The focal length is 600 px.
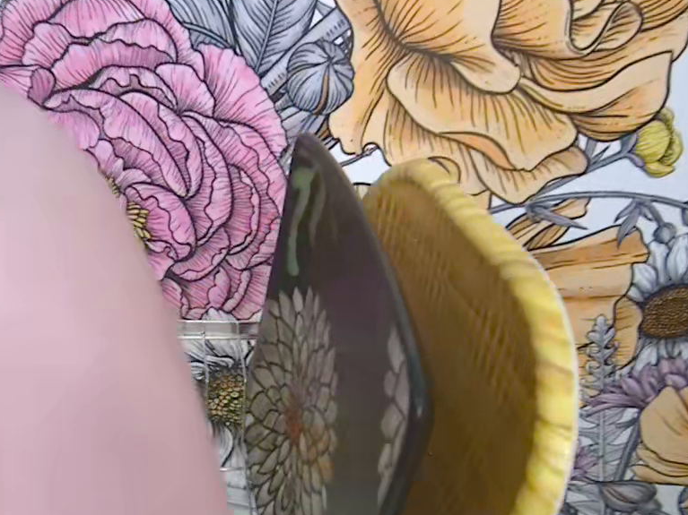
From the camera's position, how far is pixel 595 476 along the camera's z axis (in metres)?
0.676

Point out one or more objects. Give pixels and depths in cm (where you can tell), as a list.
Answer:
- yellow woven plate [464,426]
- pink plate [82,501]
- black flowered plate [332,406]: 24.7 cm

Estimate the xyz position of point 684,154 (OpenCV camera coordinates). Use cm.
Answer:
(23.8, -6.3, 51.6)

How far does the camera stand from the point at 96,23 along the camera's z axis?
462 millimetres

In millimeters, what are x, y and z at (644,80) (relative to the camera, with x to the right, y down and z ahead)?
(198, -108, 492)

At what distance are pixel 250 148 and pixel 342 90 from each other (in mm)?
82

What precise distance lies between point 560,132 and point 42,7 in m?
0.400

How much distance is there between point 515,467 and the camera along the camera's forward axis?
18.8 centimetres

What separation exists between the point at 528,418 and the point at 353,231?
0.295 feet

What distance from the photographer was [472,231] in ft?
0.769

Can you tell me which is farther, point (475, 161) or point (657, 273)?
point (657, 273)

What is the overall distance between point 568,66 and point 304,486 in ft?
1.138

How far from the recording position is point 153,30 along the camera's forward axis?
46.5 centimetres

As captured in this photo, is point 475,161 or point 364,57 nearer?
point 364,57

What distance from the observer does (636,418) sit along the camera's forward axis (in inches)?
25.07

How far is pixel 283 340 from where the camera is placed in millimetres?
332

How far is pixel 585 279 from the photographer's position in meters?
0.564
